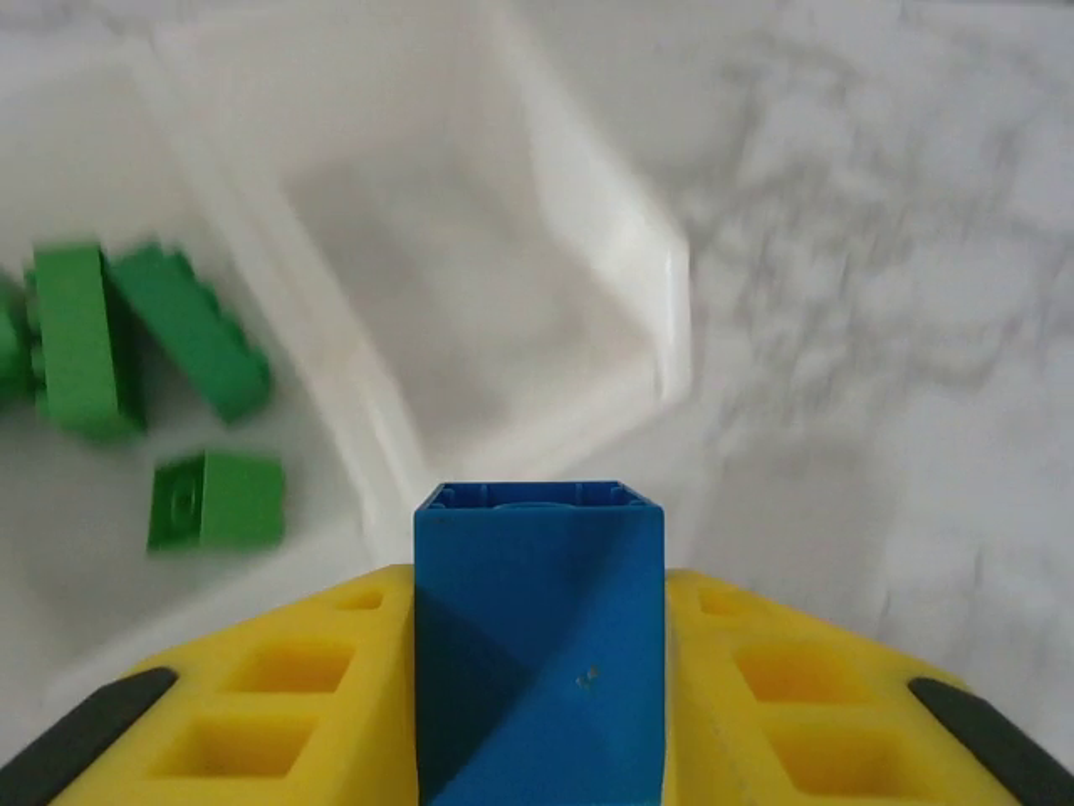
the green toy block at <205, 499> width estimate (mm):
30
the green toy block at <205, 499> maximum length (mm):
42
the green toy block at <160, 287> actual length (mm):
67
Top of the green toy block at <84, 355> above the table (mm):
35
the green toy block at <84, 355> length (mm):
67
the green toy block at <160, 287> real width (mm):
22
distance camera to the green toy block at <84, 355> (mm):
211
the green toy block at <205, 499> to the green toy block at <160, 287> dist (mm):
76
